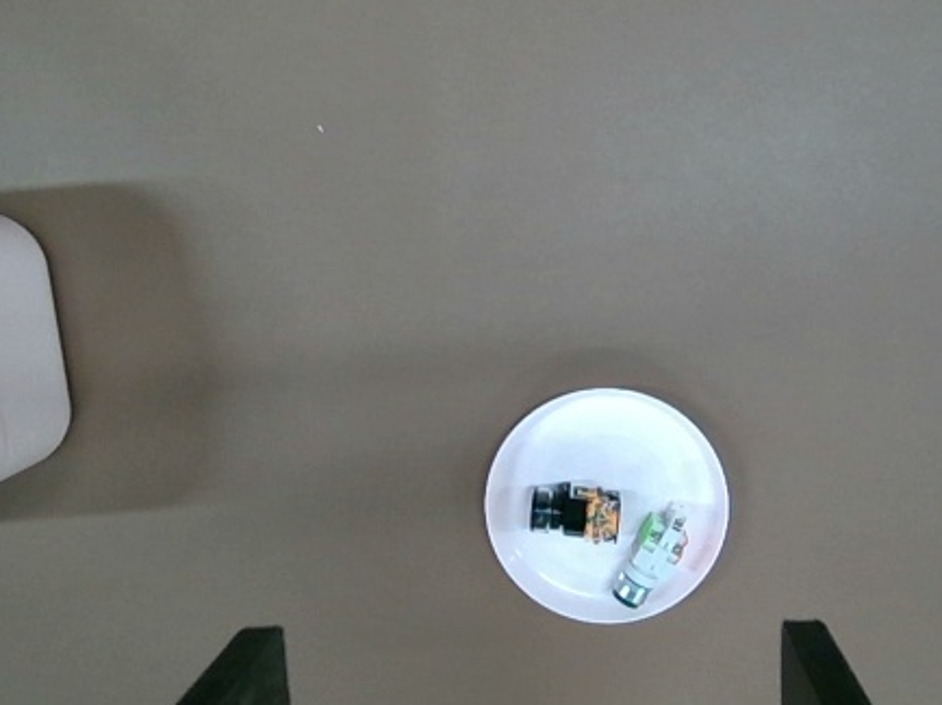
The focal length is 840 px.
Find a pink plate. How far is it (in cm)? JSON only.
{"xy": [597, 439], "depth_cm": 64.6}
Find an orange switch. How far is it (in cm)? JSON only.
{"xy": [582, 513], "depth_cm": 63.1}
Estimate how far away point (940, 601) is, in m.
0.658
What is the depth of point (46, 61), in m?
0.633
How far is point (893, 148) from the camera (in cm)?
61.8
